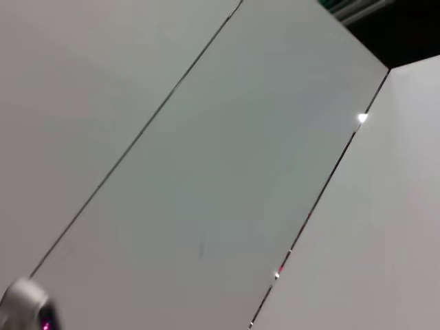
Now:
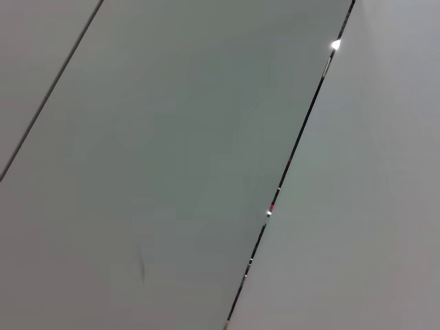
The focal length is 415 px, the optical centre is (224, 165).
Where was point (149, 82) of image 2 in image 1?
[227, 115]
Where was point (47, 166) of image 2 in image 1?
[150, 162]
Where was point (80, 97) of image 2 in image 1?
[179, 119]
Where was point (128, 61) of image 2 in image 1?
[214, 99]
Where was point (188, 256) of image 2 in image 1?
[236, 249]
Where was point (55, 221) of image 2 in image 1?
[148, 203]
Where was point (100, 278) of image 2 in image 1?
[172, 251]
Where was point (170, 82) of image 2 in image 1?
[241, 118]
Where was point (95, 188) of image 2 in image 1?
[179, 185]
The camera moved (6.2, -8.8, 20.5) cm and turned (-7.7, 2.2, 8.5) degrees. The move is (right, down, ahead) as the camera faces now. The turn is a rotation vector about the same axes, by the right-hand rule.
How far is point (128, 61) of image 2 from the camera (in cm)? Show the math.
Same point in image 1: (214, 99)
Lens distortion: small
With the camera's turn undone = (214, 99) rotated by (7.7, -2.2, -8.5) degrees = (183, 44)
Disparity in x = 183 - 128 = 55 px
Pixels from centre = 183 - 224 = -41 px
Depth = (focal length * move right - pixels from centre * move ahead) / disparity = (415 * 6.2 - (-41) * 20.5) / 55 = (2573 - (-840.5)) / 55 = 3413.5 / 55 = 62.1 cm
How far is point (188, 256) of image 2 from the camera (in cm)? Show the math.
Same point in image 1: (236, 249)
Lens distortion: small
With the camera's turn undone = (236, 249) rotated by (7.7, -2.2, -8.5) degrees = (228, 191)
Disparity in y = 191 - 256 = -65 px
Pixels from centre = 191 - 165 = 26 px
Depth = (focal length * move down - pixels from centre * move ahead) / disparity = (415 * (-8.8) - 26 * 20.5) / (-65) = (-3652 - 533) / (-65) = -4185 / (-65) = 64.4 cm
